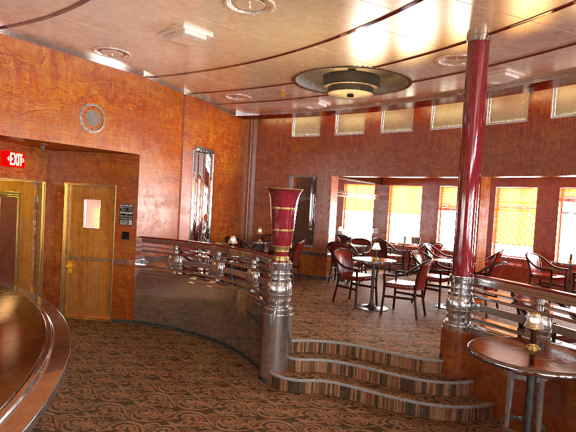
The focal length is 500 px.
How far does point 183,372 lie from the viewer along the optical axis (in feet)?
17.6

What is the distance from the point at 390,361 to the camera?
16.9 feet

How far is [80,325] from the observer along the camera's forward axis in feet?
23.0

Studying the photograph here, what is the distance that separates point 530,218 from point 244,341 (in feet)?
22.4

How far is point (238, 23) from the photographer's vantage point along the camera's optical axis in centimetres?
491

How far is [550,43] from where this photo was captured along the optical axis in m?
4.97

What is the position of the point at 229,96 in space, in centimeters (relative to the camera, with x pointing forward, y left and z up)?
(848, 100, 215)

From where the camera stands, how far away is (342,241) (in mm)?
10625

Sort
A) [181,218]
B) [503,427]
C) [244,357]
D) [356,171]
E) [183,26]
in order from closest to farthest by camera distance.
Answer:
[503,427], [183,26], [244,357], [181,218], [356,171]

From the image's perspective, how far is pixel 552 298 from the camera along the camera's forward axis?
4.12 metres

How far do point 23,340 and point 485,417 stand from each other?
3.91 metres

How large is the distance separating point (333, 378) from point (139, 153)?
13.8 ft

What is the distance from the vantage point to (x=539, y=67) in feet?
19.0

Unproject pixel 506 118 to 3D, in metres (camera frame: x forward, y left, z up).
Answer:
(7.48, -3.28, 1.57)

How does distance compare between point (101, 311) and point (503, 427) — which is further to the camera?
point (101, 311)

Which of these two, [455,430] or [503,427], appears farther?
[455,430]

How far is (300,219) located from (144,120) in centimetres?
408

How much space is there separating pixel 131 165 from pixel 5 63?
2.08 meters

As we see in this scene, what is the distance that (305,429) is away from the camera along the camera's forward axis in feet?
13.6

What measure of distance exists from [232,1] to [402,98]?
4078mm

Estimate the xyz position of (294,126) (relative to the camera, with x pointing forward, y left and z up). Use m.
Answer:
(10.29, -0.13, 1.99)

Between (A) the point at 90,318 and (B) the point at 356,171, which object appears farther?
(B) the point at 356,171

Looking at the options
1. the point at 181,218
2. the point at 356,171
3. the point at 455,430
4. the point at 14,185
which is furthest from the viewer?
the point at 356,171
